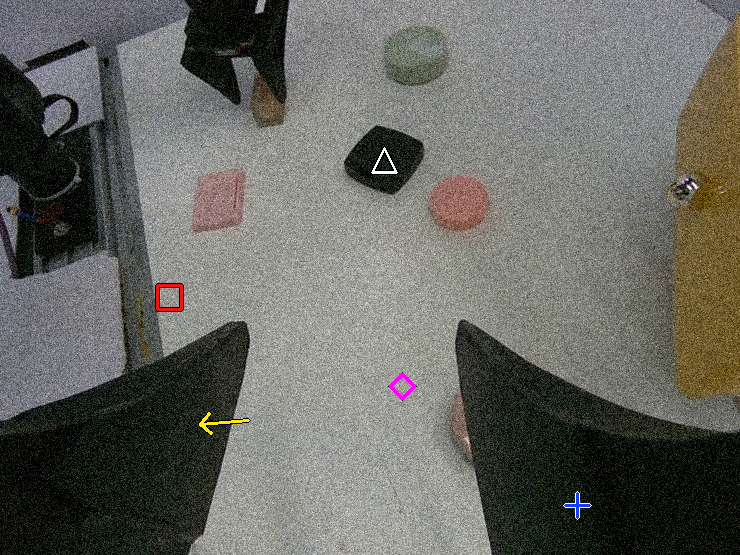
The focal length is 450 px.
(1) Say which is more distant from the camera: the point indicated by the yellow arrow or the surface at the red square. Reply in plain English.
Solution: In this photo, of the point indicated by the yellow arrow and the surface at the red square, the more distant one is the surface at the red square.
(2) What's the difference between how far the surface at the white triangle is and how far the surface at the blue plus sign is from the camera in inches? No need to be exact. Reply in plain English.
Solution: The depth offset of the surface at the white triangle relative to the surface at the blue plus sign is 16 inches.
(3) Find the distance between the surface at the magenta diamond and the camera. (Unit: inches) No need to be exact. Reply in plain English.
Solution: Seen from the camera, the surface at the magenta diamond lies at a depth of 15 inches.
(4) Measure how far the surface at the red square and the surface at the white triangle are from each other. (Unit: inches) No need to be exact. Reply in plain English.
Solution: From the surface at the red square to the surface at the white triangle it is 10 inches.
